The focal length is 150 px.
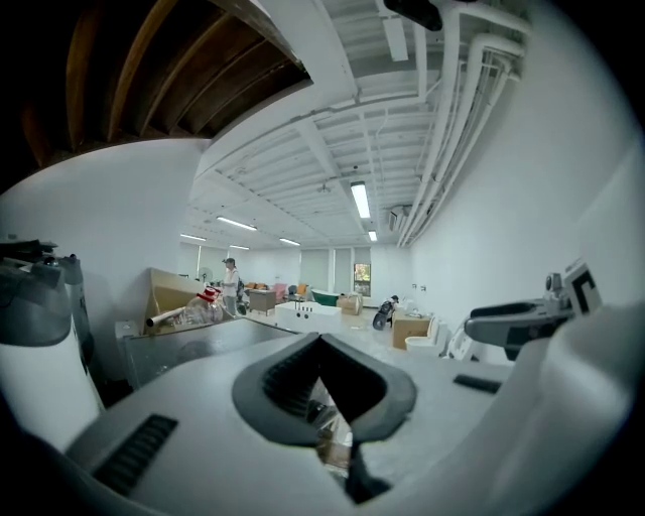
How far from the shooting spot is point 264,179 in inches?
87.74

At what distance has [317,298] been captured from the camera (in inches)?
226.26

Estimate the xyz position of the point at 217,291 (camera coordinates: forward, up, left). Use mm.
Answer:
(887, -221, 691)

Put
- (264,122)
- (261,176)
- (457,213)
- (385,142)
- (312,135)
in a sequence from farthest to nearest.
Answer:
(261,176) → (457,213) → (385,142) → (312,135) → (264,122)

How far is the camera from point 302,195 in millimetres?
2743

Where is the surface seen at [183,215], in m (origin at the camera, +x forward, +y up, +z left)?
(1.155, 0.426, 1.337)

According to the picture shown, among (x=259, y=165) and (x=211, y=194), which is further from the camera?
(x=211, y=194)

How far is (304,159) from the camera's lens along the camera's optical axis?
1.793 meters

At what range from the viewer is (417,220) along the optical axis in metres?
2.769

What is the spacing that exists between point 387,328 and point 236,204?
4715 millimetres

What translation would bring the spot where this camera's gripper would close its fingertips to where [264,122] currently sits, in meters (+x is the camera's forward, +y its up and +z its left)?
(0.871, 1.206, 0.483)

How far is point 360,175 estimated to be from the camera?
180.8 cm

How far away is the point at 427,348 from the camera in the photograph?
1717 millimetres

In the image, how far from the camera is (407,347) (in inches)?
75.18

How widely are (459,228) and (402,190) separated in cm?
116.2

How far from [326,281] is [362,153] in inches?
182.23

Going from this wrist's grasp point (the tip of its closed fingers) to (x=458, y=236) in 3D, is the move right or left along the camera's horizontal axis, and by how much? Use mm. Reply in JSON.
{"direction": "right", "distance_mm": 1880}

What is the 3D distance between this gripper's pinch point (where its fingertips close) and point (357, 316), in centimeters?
506.8

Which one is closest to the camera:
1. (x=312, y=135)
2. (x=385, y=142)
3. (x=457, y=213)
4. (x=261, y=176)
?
(x=312, y=135)

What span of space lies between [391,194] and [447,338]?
2558 mm

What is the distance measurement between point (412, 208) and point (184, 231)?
20.223 feet

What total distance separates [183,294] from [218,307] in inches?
18.17

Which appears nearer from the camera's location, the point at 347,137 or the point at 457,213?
the point at 347,137

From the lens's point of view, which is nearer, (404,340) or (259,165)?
(259,165)

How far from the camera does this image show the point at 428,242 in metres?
3.046

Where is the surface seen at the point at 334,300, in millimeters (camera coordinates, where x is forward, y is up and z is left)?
(5576, -1591, -497)

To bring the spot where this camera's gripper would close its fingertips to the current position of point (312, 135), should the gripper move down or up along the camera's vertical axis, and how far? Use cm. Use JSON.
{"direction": "up", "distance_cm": 126.3}
